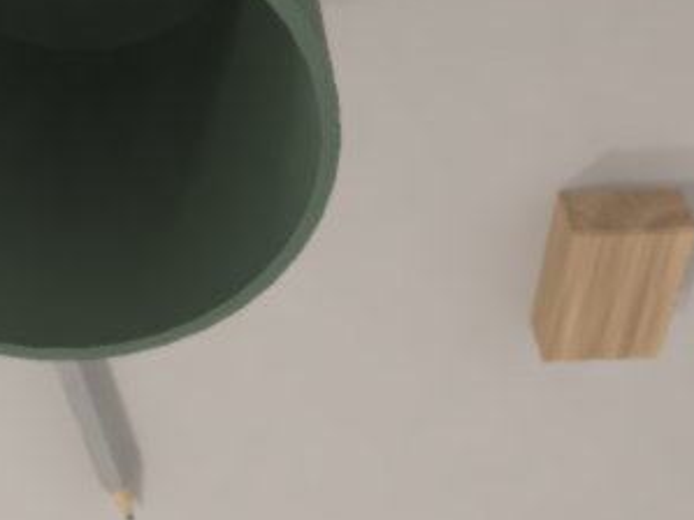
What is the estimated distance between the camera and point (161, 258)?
244 mm

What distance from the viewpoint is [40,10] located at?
11.62 inches

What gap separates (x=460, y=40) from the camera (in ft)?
1.048

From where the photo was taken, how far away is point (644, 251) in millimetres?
346

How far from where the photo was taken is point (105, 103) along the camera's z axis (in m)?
0.286

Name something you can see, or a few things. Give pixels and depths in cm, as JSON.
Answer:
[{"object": "mug", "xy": [29, 49], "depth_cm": 29.8}, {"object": "pencil", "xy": [98, 430], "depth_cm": 37.8}, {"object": "block", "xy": [611, 275], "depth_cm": 35.0}]
